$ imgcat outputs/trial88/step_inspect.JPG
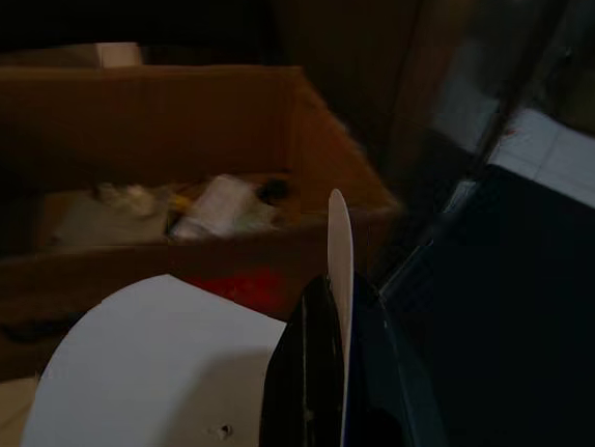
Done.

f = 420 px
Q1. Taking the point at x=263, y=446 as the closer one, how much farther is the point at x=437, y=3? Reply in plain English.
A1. About 425 millimeters further away.

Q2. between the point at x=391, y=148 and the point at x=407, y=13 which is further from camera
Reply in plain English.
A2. The point at x=391, y=148 is further.

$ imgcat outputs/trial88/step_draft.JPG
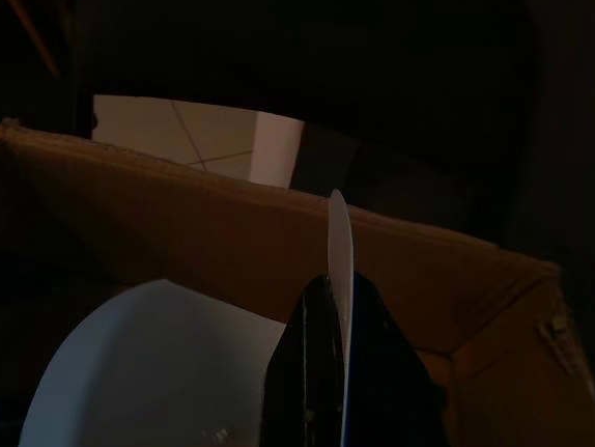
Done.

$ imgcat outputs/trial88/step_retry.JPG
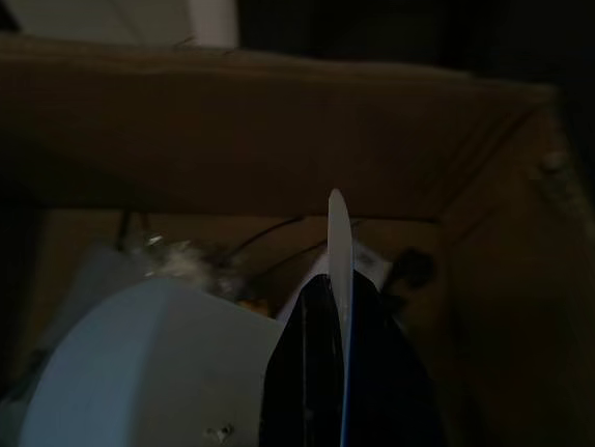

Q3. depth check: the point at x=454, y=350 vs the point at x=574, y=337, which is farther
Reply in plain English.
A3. The point at x=454, y=350, it's more distant.

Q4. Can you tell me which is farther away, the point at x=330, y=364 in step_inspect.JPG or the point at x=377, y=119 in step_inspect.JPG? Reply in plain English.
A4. Looks like the point at x=377, y=119 in step_inspect.JPG.

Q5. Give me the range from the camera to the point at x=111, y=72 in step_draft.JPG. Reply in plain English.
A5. Roughly 349 millimeters from the viewpoint.

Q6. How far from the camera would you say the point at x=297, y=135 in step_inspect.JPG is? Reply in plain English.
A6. Looks like 592 millimeters.

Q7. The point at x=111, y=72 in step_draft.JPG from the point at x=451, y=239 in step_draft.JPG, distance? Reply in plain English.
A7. Around 298 millimeters, point to point.

